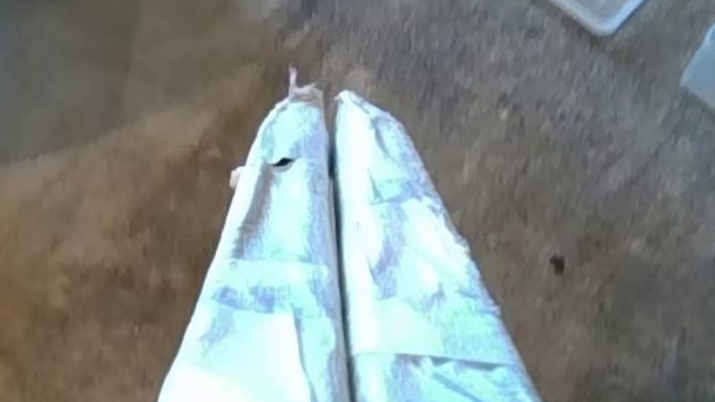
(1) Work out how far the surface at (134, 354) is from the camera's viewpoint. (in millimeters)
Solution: 716
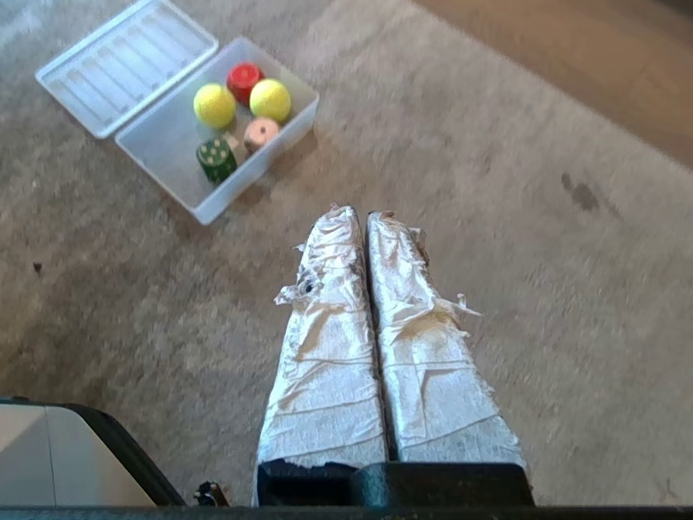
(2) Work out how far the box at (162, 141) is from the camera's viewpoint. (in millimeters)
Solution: 799
